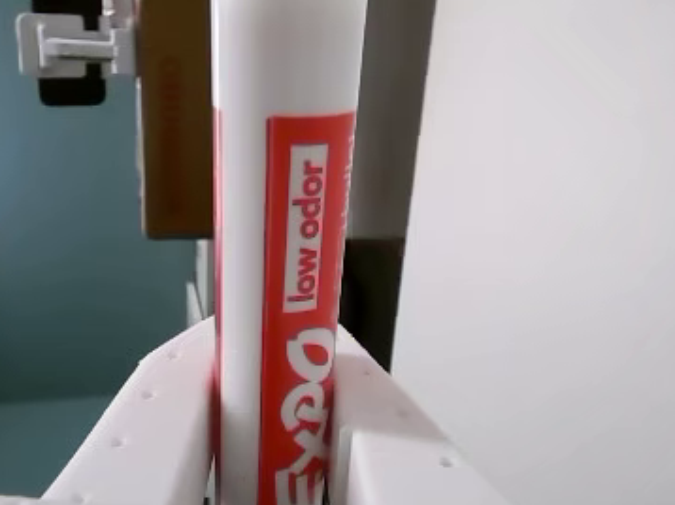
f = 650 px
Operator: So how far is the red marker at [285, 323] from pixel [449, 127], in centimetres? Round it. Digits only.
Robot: 38
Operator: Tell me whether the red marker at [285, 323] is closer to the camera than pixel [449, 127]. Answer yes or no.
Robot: Yes
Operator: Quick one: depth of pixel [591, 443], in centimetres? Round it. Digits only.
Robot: 32
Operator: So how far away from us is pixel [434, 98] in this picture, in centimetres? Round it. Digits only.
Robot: 48
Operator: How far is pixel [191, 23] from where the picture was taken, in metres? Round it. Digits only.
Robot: 0.75
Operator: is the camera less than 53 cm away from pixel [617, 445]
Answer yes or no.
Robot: Yes
